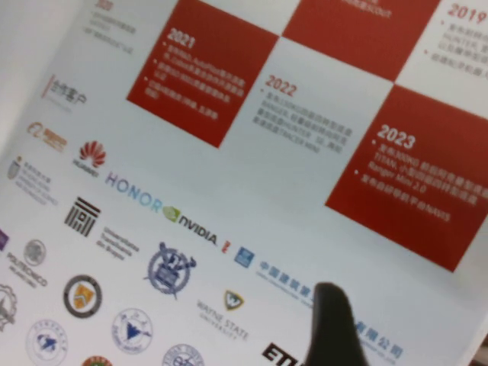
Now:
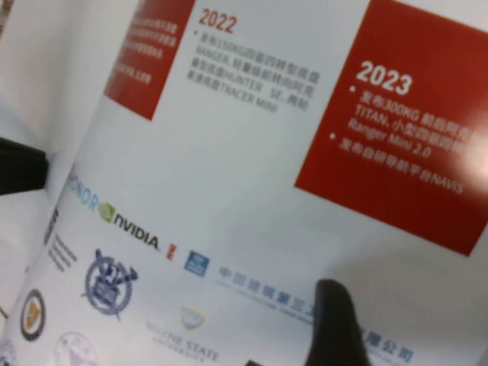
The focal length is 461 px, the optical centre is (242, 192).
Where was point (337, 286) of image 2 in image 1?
on the gripper
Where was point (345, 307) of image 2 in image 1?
on the gripper
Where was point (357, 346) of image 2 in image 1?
on the gripper
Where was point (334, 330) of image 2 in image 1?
on the gripper
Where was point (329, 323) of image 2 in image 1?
on the gripper
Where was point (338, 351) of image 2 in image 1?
on the gripper
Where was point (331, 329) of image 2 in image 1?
on the gripper
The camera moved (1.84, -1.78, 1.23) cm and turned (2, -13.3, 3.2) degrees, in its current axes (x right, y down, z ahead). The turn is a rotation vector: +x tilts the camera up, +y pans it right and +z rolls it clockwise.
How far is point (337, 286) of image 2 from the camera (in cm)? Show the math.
Same point in image 1: it moves with the camera, so can't triangulate
Depth ≈ 11.2 cm
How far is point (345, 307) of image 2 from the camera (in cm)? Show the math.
Same point in image 1: it moves with the camera, so can't triangulate
Depth ≈ 10.0 cm
